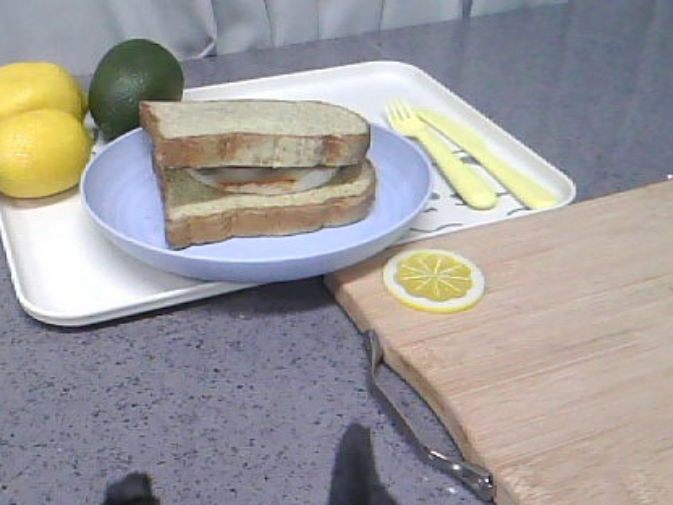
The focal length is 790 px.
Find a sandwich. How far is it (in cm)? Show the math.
Position in the image: (248, 169)
Edge pixels: (155, 176), (367, 149)
Size in the image = √((367 - 155)² + (176 - 149)²) = 214 px
Real size ≈ 13.6 cm
Depth = focal length · real size / size in the image = 790 · 13.6 / 214 = 50.2 cm
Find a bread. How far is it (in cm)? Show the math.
Position in the image: (198, 133)
Edge pixels: (149, 134), (369, 131)
Size in the image = √((369 - 149)² + (134 - 131)²) = 220 px
Real size ≈ 13.3 cm
Depth = focal length · real size / size in the image = 790 · 13.3 / 220 = 47.8 cm
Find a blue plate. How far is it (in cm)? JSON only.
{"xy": [118, 182], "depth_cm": 53.7}
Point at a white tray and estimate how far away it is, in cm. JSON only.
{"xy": [71, 279], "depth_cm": 48.1}
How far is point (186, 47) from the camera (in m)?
0.75
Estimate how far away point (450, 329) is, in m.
0.42
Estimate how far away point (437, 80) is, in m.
0.72
